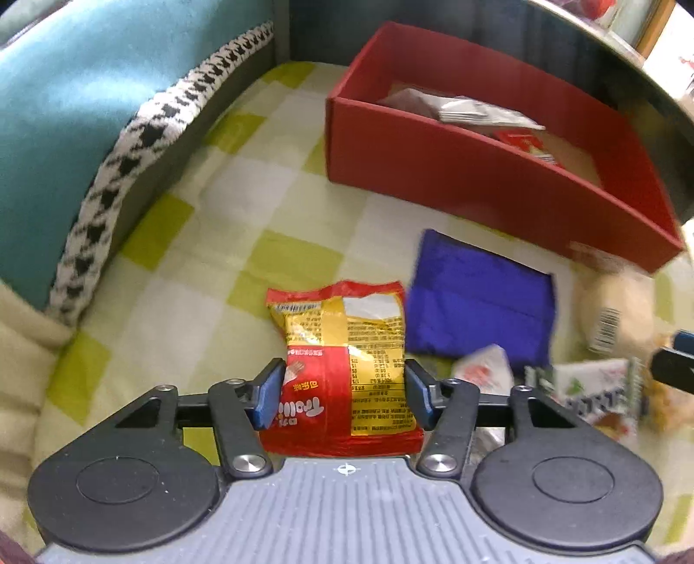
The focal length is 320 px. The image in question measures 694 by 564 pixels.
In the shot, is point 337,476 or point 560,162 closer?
point 337,476

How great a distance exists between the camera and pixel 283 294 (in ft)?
0.57

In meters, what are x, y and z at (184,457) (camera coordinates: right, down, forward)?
(-0.036, 0.037, 0.060)

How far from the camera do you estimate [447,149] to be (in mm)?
168

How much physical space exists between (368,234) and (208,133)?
0.17 m

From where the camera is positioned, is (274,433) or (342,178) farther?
(342,178)

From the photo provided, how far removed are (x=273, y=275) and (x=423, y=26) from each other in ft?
0.93

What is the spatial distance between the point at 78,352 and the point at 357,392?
0.18m

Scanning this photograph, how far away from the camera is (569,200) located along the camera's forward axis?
16.3 centimetres

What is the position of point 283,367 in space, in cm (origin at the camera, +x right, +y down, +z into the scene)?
(-2.6, 3.1, 13.4)

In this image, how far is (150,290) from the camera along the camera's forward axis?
7.05 inches

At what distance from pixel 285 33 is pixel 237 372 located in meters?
0.34

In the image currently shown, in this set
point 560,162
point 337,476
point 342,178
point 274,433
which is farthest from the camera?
point 560,162

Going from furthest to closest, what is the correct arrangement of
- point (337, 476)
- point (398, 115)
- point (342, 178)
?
point (342, 178), point (398, 115), point (337, 476)

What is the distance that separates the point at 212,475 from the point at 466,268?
0.18 meters

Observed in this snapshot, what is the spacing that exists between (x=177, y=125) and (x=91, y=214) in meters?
0.06

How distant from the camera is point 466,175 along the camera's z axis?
181mm

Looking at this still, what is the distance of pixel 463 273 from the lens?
19.2 centimetres

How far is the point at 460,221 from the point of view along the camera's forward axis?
216 mm

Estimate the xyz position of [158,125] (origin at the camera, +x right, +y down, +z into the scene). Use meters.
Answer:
(-0.087, -0.079, 0.119)

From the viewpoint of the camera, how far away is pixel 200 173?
0.22 meters

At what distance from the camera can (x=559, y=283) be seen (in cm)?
20.2

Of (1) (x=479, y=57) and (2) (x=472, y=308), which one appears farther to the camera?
(1) (x=479, y=57)
